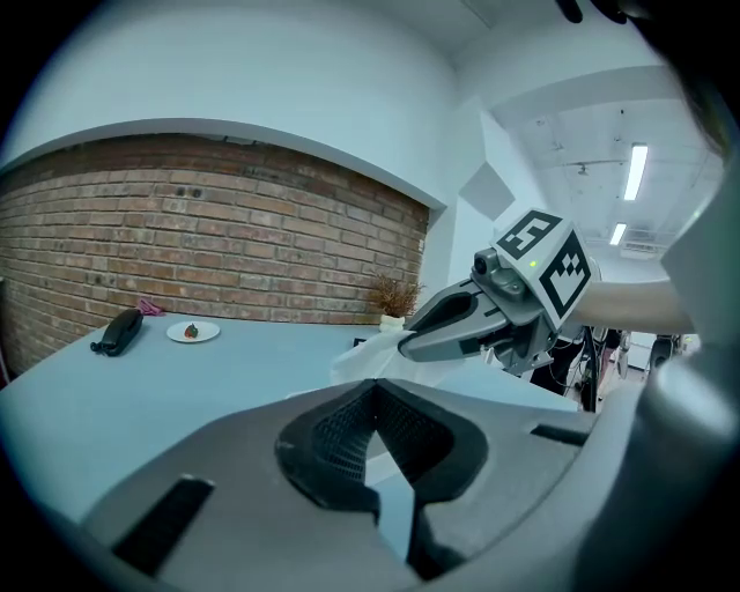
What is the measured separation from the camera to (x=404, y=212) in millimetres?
856

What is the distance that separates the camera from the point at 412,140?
2.162 feet

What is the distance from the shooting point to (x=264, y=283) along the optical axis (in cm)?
59.9

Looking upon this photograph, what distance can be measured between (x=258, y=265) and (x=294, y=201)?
0.921 ft

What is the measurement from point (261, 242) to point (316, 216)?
234 millimetres

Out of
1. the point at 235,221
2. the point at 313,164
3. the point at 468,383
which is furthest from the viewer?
the point at 313,164

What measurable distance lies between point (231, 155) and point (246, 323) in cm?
64.2

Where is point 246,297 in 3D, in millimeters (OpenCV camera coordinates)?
(-466, 13, 573)

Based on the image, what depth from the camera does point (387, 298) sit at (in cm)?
69.1

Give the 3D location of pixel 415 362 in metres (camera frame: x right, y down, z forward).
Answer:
(0.049, 0.076, 0.183)

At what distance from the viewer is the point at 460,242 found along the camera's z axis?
816 mm

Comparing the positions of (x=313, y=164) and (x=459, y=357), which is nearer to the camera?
(x=459, y=357)

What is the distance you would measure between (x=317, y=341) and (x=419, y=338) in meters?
0.451

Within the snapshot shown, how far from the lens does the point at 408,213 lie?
87.2 centimetres

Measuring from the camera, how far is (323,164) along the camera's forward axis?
624mm

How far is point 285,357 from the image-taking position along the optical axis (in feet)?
1.307

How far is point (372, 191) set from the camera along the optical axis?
0.754 meters

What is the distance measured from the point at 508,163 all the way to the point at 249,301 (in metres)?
1.515

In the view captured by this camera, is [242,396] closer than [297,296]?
Yes

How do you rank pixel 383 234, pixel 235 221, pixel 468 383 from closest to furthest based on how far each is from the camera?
1. pixel 468 383
2. pixel 235 221
3. pixel 383 234

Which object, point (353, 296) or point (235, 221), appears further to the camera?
point (353, 296)

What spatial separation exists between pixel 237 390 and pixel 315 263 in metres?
0.532

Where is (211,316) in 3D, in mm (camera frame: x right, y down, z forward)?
(-595, 82, 512)
